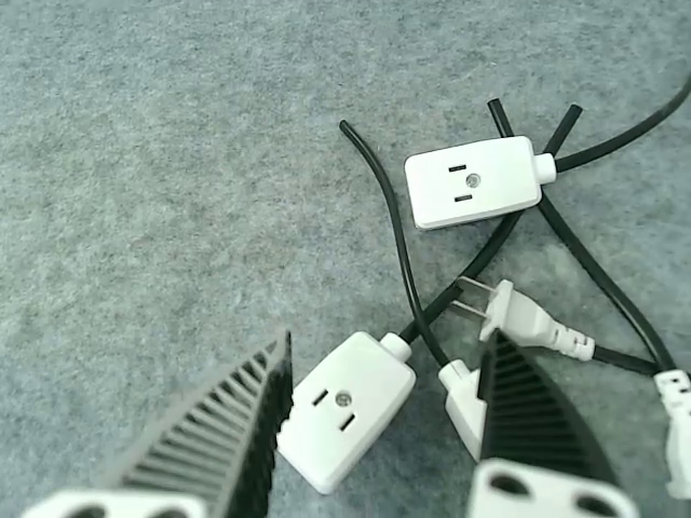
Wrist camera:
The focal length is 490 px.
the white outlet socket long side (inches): 2.2
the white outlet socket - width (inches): 1.2
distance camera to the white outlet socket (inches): 6.3
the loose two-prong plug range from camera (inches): 7.0
